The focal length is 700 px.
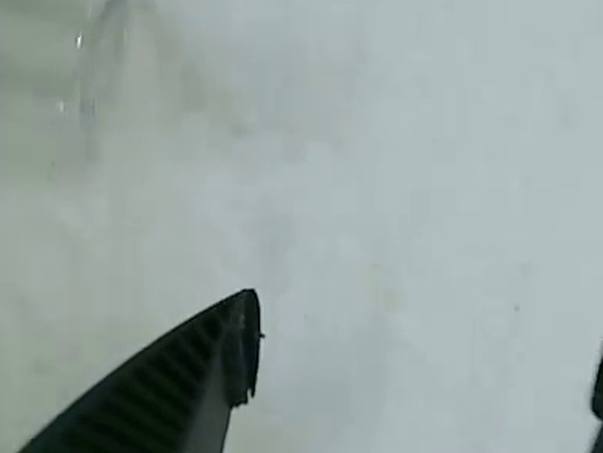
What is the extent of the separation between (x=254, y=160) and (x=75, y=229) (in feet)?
0.191

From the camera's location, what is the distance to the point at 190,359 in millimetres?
115

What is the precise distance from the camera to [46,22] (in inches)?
7.56

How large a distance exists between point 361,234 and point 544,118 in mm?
61

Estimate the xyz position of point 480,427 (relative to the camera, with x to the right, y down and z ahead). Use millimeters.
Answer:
(58, 65, 230)

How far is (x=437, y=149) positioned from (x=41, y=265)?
12.4cm

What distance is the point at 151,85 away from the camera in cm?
19.7

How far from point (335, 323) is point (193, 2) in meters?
0.103

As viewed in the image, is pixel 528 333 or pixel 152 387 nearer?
pixel 152 387

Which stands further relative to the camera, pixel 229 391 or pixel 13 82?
pixel 13 82

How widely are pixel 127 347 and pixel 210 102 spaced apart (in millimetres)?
83

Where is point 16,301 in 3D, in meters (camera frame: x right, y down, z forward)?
(-0.089, 0.023, 0.221)

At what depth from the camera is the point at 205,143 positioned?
202 mm

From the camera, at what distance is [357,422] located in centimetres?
23.1

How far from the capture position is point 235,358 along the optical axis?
0.403 feet

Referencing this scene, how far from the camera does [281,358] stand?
224 mm

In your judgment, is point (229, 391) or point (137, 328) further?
point (137, 328)

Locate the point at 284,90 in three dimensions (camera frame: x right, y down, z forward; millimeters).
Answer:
(-5, -38, 196)

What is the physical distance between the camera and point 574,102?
0.195 m

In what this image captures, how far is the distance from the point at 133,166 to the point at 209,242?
0.103 feet

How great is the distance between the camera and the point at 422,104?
0.196 metres
